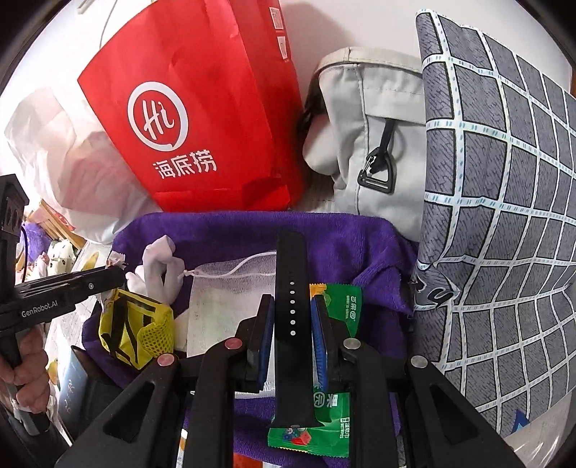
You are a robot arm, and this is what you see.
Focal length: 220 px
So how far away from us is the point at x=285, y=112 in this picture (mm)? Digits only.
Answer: 189
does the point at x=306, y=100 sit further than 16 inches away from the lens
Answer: No
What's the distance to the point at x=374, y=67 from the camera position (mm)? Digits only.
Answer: 117
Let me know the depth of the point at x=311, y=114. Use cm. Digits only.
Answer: 22
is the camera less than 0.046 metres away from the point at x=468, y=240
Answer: No
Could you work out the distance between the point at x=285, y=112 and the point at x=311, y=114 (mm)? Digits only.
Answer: 43
